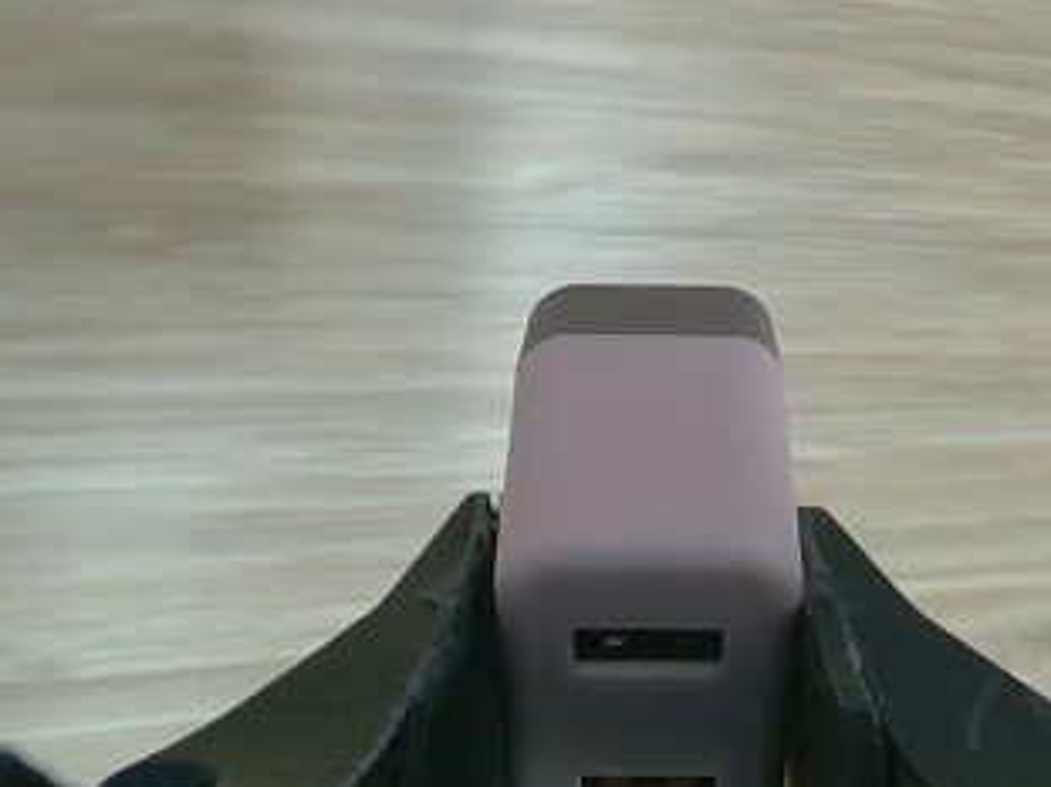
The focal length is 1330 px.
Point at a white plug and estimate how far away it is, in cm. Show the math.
Position in the image: (650, 559)
Edges: (495, 572), (799, 572)
Apparent size = 799 − 495 = 304 px
True size ≈ 2.5 cm
Distance from the camera = focal length × true size ÷ apparent size = 1330 × 2.5 ÷ 304 = 10.9 cm
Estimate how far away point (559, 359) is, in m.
0.127
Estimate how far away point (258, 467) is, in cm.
22.5
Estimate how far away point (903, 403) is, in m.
0.282
